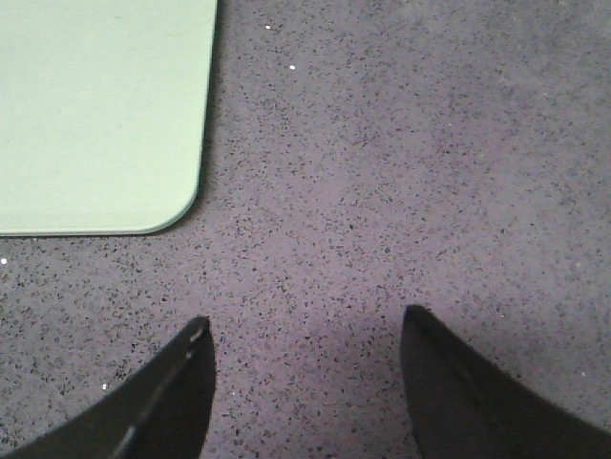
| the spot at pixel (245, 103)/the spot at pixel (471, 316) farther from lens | the spot at pixel (245, 103) |
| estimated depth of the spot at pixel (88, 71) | 36cm |
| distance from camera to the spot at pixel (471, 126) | 33cm |
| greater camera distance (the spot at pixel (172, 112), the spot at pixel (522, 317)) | the spot at pixel (172, 112) |
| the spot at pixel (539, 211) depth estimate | 30cm |
